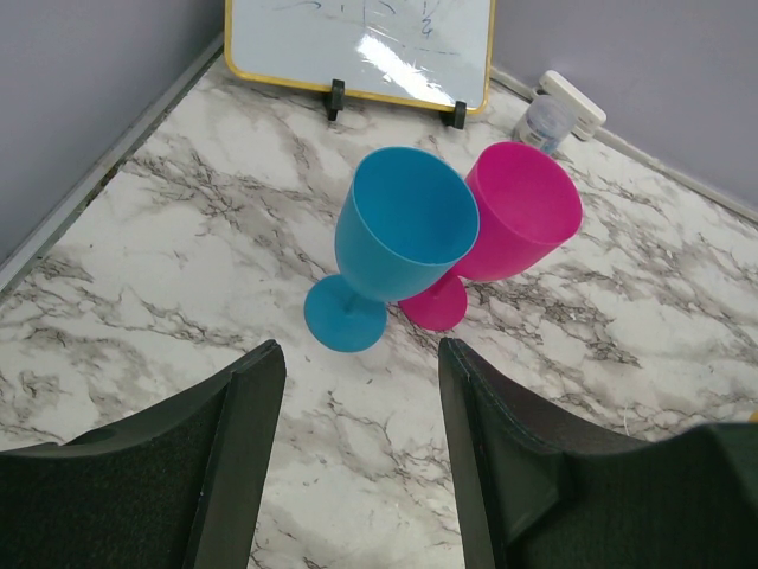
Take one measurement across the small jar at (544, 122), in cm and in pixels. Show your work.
Physical size ≈ 5.4 cm
Opposite edges: (526, 111), (564, 136)
Apparent size = √((564 − 526)² + (136 − 111)²) = 45 px
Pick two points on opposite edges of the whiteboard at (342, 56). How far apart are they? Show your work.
Physical size ≈ 29.7 cm
Opposite edges: (225, 56), (489, 56)
Apparent size = 489 − 225 = 264 px
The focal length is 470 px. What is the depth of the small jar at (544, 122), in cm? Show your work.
Depth = focal length × physical size ÷ apparent size = 470 × 5.4 ÷ 45 = 56.4 cm
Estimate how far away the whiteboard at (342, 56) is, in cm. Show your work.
Depth = focal length × physical size ÷ apparent size = 470 × 29.7 ÷ 264 = 52.9 cm
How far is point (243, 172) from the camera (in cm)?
44.2
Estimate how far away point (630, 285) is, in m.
0.541
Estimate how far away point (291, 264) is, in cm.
41.6
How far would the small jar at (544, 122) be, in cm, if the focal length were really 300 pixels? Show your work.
Depth = focal length × physical size ÷ apparent size = 300 × 5.4 ÷ 45 = 36.0 cm
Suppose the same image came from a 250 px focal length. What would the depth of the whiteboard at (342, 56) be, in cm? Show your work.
Depth = focal length × physical size ÷ apparent size = 250 × 29.7 ÷ 264 = 28.1 cm
